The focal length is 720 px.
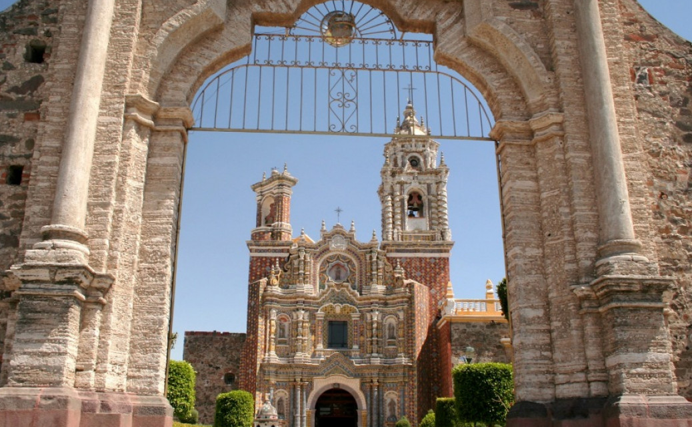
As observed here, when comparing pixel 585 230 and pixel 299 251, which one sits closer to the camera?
pixel 585 230

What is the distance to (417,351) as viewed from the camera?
3486cm

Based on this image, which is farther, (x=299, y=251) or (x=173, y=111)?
(x=299, y=251)

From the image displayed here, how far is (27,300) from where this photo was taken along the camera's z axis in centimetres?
693

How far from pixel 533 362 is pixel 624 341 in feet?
3.42

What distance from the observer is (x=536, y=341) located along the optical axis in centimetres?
806

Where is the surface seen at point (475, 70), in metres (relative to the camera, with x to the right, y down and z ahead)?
(1.67, -1.84, 9.35)

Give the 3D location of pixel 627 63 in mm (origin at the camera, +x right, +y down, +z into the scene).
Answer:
(3509, -1869, 9047)

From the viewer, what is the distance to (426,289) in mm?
36872

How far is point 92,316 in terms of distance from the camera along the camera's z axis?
7291mm

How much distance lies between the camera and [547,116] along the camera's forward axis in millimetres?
8712

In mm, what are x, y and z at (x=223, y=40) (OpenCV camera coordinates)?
(-1572, -2205, 9205)

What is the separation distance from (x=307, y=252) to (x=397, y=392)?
8.73 metres

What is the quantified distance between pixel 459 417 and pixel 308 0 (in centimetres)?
1565

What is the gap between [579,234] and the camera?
8130mm

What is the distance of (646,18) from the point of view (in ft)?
31.1

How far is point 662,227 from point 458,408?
47.9 feet

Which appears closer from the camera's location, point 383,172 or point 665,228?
point 665,228

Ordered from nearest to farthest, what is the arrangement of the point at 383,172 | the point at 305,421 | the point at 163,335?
the point at 163,335 → the point at 305,421 → the point at 383,172

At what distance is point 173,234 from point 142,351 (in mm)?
1463

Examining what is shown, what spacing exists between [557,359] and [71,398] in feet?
16.5

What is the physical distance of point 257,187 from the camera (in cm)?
4293

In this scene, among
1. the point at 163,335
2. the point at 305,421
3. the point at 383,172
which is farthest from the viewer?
the point at 383,172
